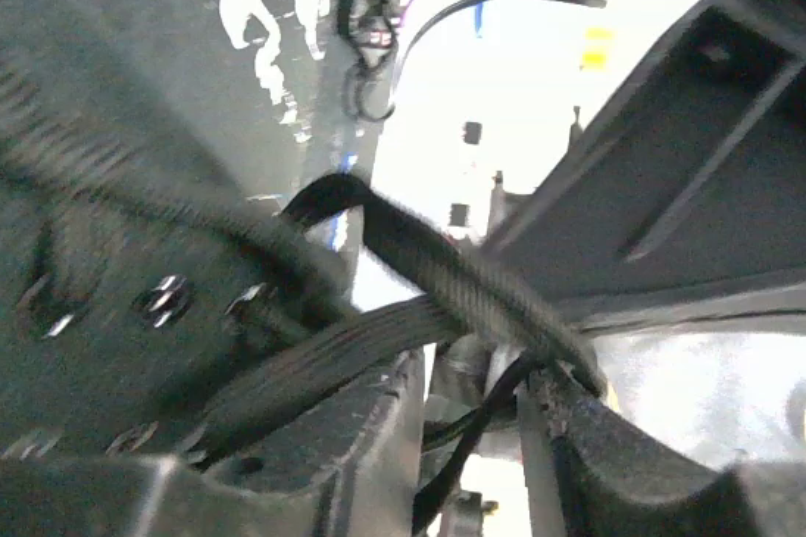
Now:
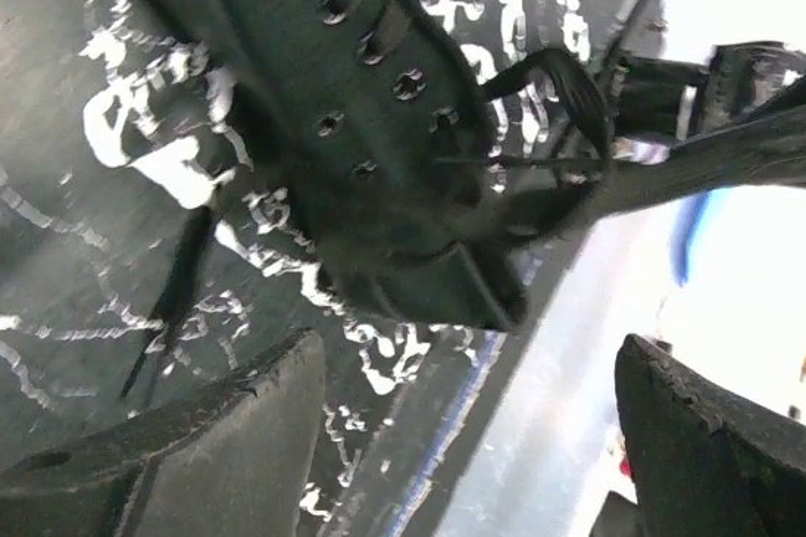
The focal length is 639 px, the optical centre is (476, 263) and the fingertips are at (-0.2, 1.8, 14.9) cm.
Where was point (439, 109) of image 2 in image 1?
[235, 302]
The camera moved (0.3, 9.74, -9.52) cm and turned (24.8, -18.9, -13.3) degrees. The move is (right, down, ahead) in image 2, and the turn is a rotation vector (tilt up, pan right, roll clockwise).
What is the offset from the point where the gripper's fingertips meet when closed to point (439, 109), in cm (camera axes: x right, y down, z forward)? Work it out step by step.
Same point in image 1: (235, 302)
Lens distortion: small
Corrected for the turn = (235, 302) rotated by (-24.8, 18.9, 13.3) degrees = (408, 555)
Shift in y = 555 − 109 = 446 px
Pixels from centre = 555 − 263 = 292 px
Depth = (focal length × move down − pixels from centre × move ahead) / shift = (639 × 9.74 − 292 × (-9.52)) / 446 = (6223.86 − (-2779.84)) / 446 = 9003.7 / 446 = 20.2 cm
Right of the camera = (x − centre x) × depth / focal length = (439 − 476) × 20.2 / 639 = -1.2 cm
Down from the camera = (y − centre y) × depth / focal length = (109 − 263) × 20.2 / 639 = -4.9 cm
Offset = (right, down, depth) − fingertips = (-1.2, -4.9, 20.2) − (-0.2, 1.8, 14.9) = (-1.0, -6.7, 5.3) cm
Between the fingers? no
